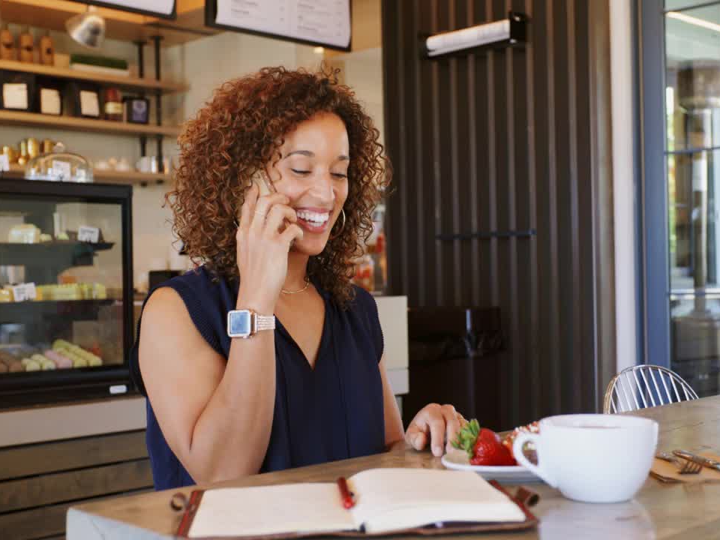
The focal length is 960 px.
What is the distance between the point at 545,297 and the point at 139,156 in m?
3.75

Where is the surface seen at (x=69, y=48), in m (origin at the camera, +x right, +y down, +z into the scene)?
(-2.07, -1.58, 6.86)

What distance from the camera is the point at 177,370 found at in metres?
1.51

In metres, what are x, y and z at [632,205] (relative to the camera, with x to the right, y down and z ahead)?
(1.26, -0.30, 4.39)

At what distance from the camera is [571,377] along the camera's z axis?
4.44 meters

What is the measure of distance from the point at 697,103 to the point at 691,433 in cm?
306

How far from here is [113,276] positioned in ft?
11.2

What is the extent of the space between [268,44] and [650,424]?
6151 mm

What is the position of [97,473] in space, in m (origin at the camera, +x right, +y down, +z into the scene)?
(-0.85, 0.66, 3.14)

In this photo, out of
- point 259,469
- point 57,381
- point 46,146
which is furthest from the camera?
point 46,146

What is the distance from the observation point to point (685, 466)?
1155 millimetres

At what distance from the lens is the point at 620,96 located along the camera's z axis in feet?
14.2

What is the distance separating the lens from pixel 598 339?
4.35 meters

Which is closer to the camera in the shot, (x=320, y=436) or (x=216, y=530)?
(x=216, y=530)

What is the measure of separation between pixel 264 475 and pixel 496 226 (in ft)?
12.0

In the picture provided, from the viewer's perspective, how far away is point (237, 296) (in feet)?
5.32

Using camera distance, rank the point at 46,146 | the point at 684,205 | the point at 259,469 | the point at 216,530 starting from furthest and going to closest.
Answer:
the point at 46,146 > the point at 684,205 > the point at 259,469 > the point at 216,530

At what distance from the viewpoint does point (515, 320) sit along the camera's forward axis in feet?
15.2

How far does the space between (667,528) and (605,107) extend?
3.68 metres

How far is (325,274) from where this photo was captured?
188 centimetres

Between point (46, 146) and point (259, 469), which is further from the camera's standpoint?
point (46, 146)

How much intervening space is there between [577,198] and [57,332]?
2.37 metres
